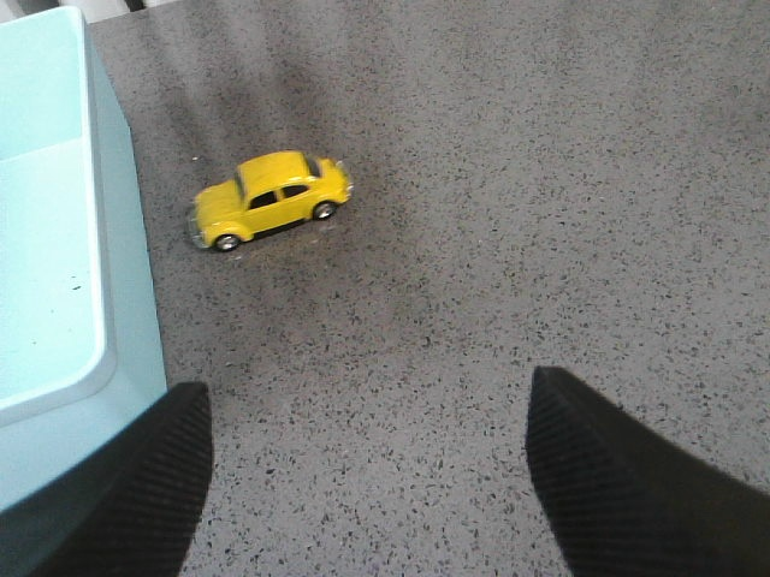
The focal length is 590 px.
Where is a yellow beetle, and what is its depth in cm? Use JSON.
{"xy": [279, 189], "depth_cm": 38.2}
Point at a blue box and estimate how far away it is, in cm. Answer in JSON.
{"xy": [60, 403], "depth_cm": 23.2}
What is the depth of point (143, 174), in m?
0.457
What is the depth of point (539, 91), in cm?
46.5
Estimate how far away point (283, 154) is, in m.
0.393
